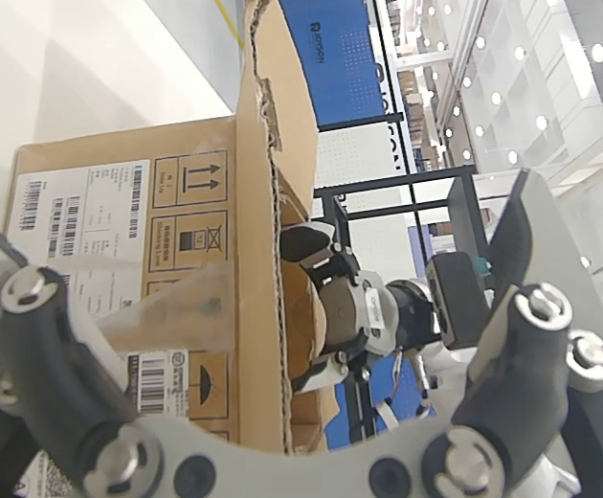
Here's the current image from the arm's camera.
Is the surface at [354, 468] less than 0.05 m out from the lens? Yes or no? No.
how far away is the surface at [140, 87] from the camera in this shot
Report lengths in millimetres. 479 mm.
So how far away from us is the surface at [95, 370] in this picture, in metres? 0.073 m.
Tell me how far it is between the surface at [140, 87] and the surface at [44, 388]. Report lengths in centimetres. 47.6 cm.
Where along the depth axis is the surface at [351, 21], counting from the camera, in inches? 133.4 in.
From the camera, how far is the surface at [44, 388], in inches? 2.7 in.
